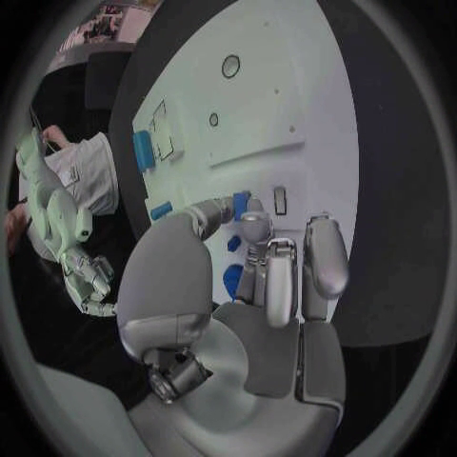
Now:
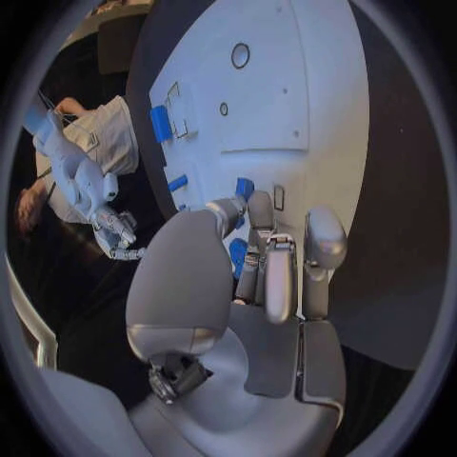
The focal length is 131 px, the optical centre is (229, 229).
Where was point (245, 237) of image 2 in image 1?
[242, 260]
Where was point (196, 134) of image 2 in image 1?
[182, 154]
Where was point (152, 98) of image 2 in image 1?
[136, 127]
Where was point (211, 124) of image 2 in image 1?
[199, 139]
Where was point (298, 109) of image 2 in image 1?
[290, 107]
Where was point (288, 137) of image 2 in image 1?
[283, 134]
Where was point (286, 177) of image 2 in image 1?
[284, 177]
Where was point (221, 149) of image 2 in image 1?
[210, 164]
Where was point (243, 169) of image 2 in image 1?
[235, 181]
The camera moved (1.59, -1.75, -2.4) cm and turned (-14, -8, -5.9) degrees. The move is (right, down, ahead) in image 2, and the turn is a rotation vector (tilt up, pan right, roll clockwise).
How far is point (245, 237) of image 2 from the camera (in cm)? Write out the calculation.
Same point in image 1: (242, 260)
Lens distortion: too large to triangulate
Depth by eye ≈ 21.7 cm
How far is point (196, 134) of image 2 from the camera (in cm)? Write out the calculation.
Same point in image 1: (182, 154)
Lens distortion: too large to triangulate
Depth by eye ≈ 18.0 cm
